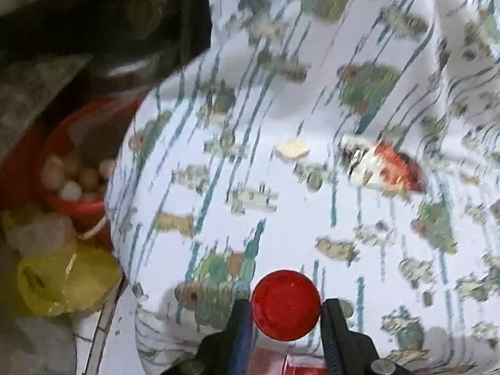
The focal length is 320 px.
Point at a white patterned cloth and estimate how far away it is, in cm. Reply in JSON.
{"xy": [392, 137], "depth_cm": 39.3}
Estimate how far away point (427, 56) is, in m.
0.276
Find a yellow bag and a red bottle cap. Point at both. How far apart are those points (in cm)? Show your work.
Yellow bag: pixel (62, 281), depth ≈ 34.1 cm
Red bottle cap: pixel (285, 311), depth ≈ 13.3 cm
Offset across the image ≈ 30.1 cm
Depth offset = 34.1 - 13.3 = 20.8 cm
Total distance = sqrt(offset across the image^2 + depth offset^2) = sqrt(30.1^2 + 20.8^2) = 36.6 cm
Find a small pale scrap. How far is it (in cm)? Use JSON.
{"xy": [292, 148], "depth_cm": 36.0}
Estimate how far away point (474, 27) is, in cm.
24.0
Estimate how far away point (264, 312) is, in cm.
13.3
